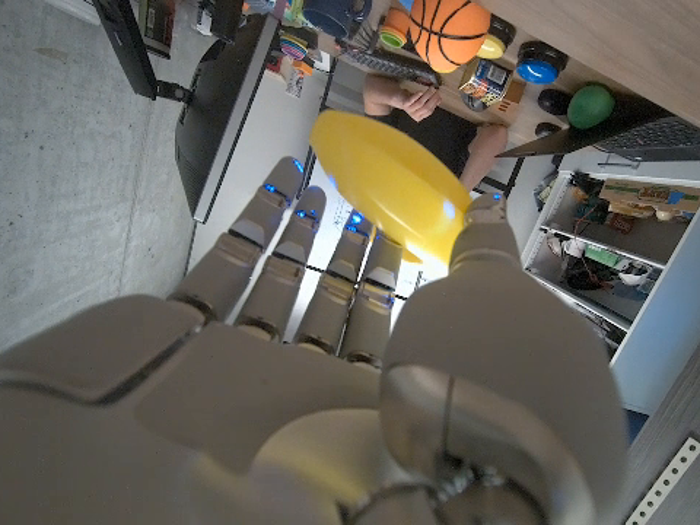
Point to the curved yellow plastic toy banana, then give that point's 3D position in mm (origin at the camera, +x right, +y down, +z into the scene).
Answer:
[388, 185], at (16, -28, 128)

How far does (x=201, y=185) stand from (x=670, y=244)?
6.387 ft

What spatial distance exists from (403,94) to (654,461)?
1280mm

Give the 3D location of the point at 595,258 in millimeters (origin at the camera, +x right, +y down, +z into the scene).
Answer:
(1223, -16, 1526)

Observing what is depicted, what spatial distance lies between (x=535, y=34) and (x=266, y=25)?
1.414ft

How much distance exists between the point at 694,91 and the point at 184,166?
0.857 metres

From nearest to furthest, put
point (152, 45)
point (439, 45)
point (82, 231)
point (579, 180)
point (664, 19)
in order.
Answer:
point (664, 19)
point (439, 45)
point (152, 45)
point (82, 231)
point (579, 180)

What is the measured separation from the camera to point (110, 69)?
3.505 feet

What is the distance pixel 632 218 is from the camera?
1.632m

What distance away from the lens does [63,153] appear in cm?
98.4

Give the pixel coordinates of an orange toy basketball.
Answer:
(452,24)

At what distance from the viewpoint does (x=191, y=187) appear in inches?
26.25

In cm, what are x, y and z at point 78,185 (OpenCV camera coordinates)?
(-84.4, -22.0, 107.4)

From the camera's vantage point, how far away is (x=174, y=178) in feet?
5.669

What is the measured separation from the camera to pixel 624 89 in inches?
20.89

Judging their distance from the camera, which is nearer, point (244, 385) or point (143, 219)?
point (244, 385)

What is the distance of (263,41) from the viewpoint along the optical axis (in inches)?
22.94

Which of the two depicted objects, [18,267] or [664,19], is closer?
[664,19]

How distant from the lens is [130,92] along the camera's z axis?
1.192 metres
